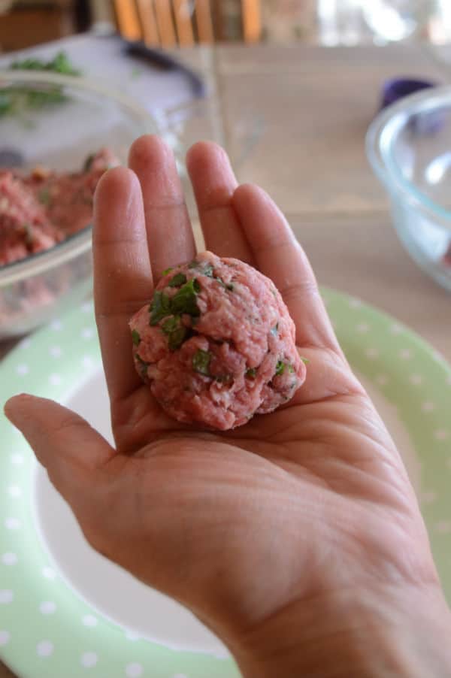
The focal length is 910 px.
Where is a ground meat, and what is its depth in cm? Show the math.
Location: (217, 343)
Edge pixels: (164, 273), (268, 411)
Size in pixels = √((268 - 164)² + (411 - 273)²) = 173 px
Real size ≈ 5.0 cm
Distance = focal length × real size / size in pixels = 910 × 5.0 / 173 = 26.3 cm
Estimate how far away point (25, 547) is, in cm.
29.2
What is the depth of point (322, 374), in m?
0.29
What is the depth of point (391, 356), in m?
0.35
